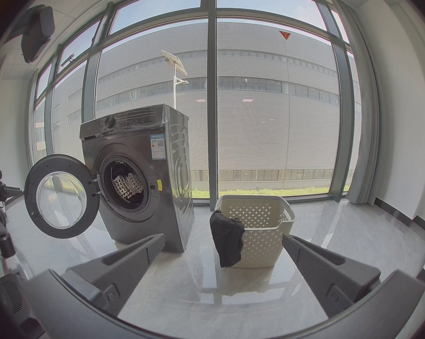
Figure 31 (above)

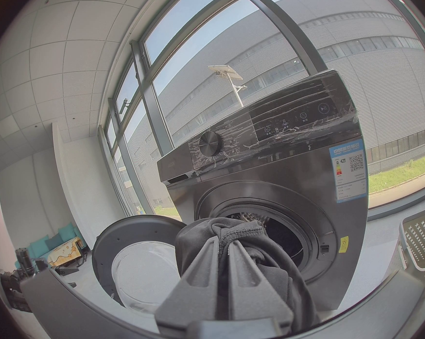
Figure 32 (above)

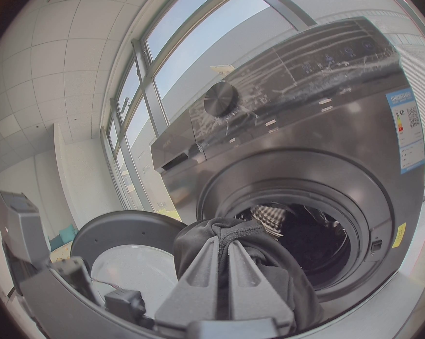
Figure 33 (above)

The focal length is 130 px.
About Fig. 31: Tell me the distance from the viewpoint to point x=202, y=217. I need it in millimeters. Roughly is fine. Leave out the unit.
1092

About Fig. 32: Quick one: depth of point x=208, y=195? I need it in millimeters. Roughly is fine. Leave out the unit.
366

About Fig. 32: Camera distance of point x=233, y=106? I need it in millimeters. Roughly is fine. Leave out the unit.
894

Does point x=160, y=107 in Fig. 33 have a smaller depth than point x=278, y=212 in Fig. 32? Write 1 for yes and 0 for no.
0

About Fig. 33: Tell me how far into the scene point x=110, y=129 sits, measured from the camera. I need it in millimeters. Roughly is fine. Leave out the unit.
2820

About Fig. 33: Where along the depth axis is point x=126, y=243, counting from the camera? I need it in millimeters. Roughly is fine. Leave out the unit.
241

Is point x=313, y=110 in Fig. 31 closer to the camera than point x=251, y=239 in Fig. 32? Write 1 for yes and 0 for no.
0

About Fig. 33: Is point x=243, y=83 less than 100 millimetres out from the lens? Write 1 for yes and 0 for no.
0

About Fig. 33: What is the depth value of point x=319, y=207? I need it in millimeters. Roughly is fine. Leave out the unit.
150

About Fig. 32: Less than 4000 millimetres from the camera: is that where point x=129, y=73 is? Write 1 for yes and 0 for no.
1

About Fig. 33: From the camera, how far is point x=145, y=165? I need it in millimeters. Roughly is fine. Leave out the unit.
1991

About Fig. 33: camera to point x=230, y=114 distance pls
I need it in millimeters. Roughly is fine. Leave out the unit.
184

